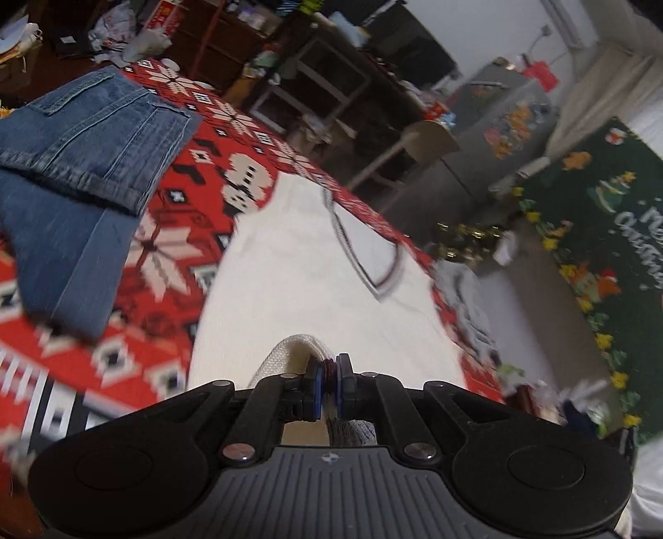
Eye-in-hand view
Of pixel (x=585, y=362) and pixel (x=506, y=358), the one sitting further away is pixel (x=506, y=358).
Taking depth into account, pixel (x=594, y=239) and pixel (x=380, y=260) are 121.6 cm apart.
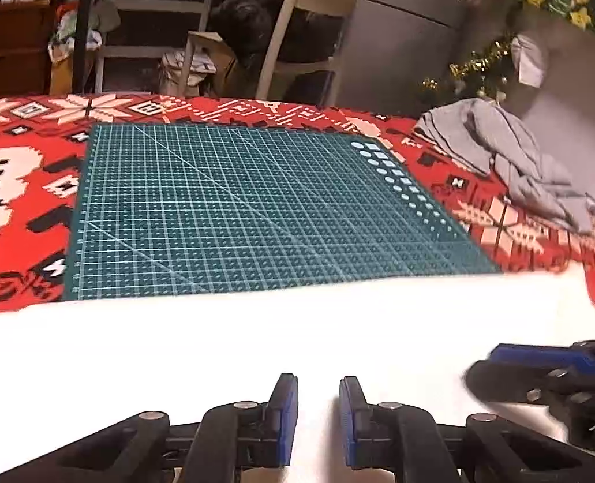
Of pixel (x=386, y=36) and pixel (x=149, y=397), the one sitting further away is pixel (x=386, y=36).
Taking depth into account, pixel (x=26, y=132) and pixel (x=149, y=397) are 30.1 cm apart.
